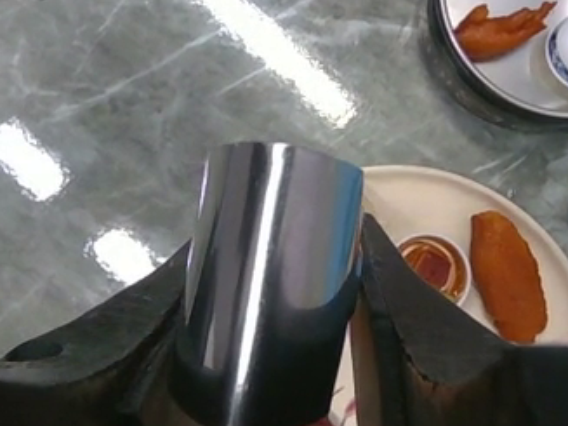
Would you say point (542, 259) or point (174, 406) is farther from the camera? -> point (542, 259)
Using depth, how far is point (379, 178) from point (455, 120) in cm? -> 5.4 centimeters
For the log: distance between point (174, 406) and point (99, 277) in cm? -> 29.3 centimeters
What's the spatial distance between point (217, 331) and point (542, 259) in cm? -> 28.6 centimeters
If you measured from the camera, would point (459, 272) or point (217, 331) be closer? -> point (217, 331)
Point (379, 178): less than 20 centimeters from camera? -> no
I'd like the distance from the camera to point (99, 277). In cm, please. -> 36.7 centimeters
